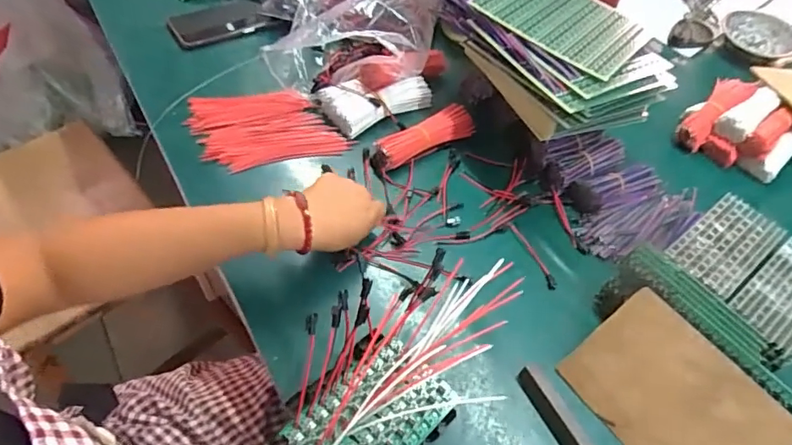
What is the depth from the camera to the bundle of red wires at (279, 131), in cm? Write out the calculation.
Edge pixels: (201, 155), (353, 143)
Physical size across the line of sight ≈ 20.4 cm
Apparent size = √((353 - 201)² + (155 - 143)²) = 152 px
Focal length ≈ 520 px
Depth = focal length · physical size / apparent size = 520 · 20.4 / 152 = 69.8 cm
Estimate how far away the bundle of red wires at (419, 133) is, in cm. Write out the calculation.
Edge pixels: (375, 158), (471, 117)
Physical size across the line of sight ≈ 14.0 cm
Apparent size = √((471 - 375)² + (158 - 117)²) = 104 px
Depth = focal length · physical size / apparent size = 520 · 14.0 / 104 = 70.0 cm
